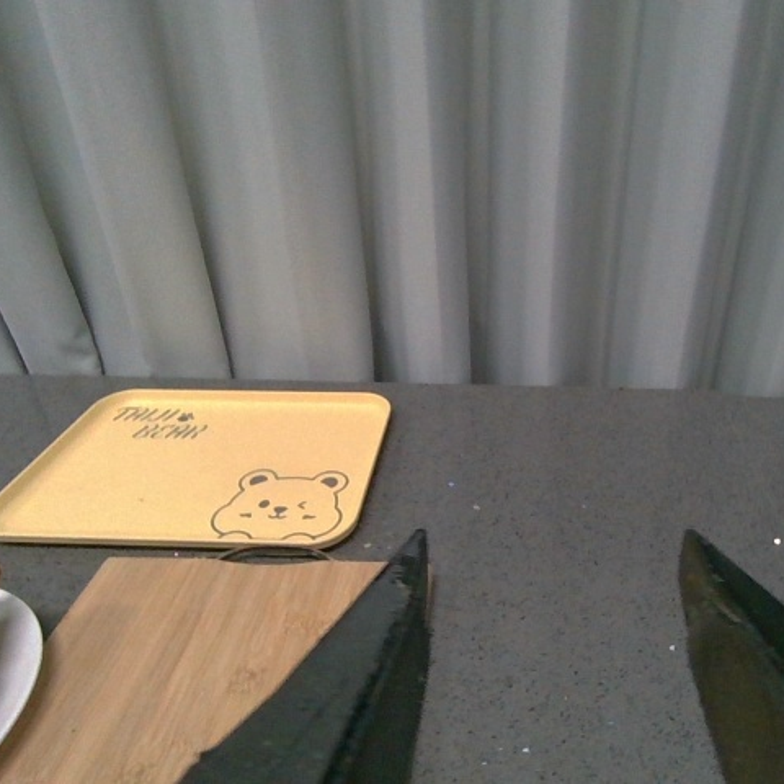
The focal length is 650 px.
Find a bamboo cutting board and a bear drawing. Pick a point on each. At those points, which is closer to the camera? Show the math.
Bamboo cutting board: at (169, 649), depth ≈ 40.6 cm
Bear drawing: at (275, 507), depth ≈ 54.3 cm
Comparison: 40.6 < 54.3
Closer: bamboo cutting board
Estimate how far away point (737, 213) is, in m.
0.66
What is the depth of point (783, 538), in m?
0.51
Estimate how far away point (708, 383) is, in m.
0.76
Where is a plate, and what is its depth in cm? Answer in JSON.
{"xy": [13, 641], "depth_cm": 39.7}
